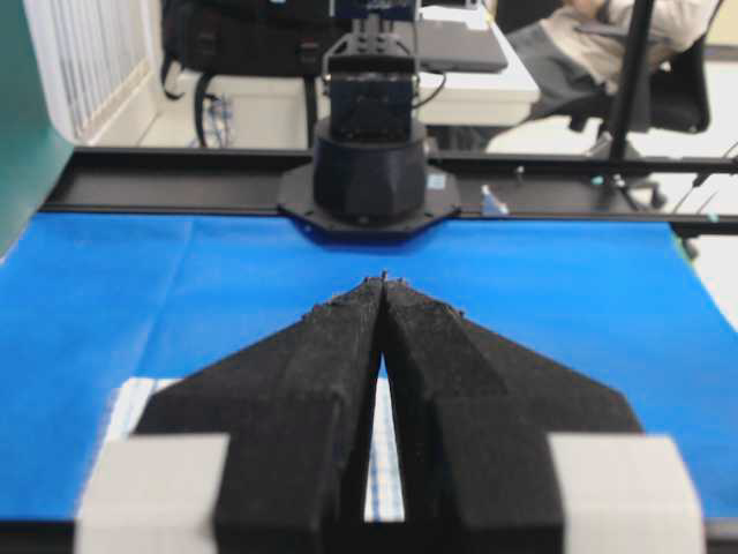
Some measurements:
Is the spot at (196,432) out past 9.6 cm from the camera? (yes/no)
no

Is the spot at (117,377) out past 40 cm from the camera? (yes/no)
yes

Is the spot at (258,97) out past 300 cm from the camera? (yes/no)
no

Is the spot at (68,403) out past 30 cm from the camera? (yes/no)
yes

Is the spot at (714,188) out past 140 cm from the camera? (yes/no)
no

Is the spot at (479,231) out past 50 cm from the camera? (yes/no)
yes

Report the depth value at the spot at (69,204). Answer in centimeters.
~85.2 cm

